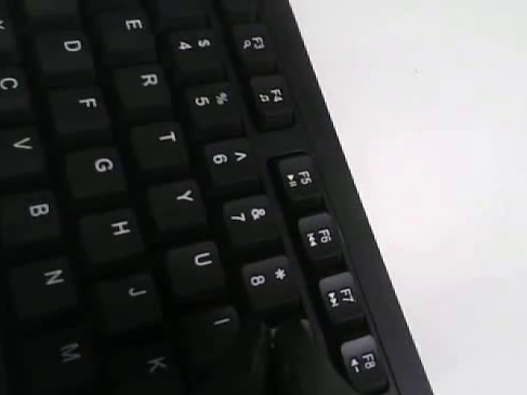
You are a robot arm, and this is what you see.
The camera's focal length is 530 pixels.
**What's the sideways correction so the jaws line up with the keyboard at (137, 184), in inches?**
Roughly 1.5 in left.

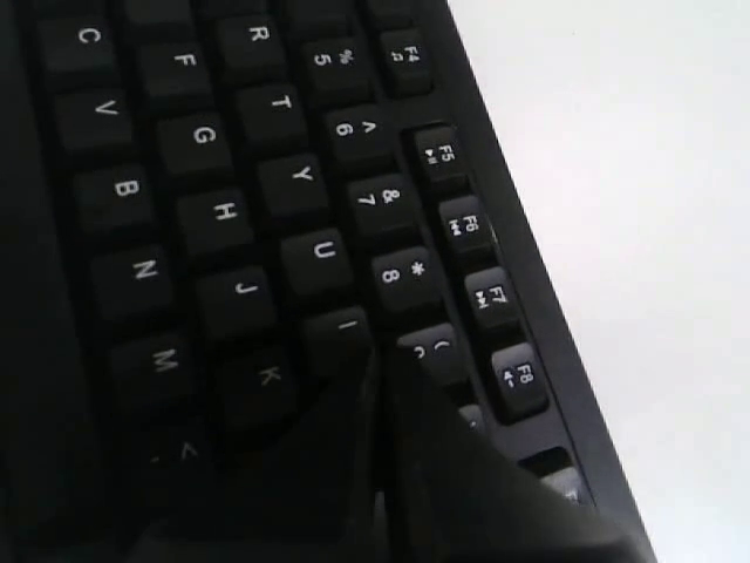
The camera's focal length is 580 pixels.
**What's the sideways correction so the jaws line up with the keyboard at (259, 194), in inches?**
Roughly 1.1 in left.

